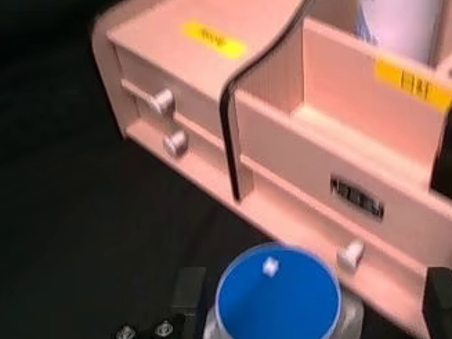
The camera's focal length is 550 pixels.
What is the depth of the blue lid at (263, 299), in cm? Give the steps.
True size ≈ 5.2 cm
Opposite edges: (217, 299), (340, 299)
Size in pixels = 340 - 217 = 123 px
Depth = focal length · true size / size in pixels = 550 · 5.2 / 123 = 23.3 cm
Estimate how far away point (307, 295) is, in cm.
23.3
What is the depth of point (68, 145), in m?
0.38
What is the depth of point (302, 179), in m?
0.28
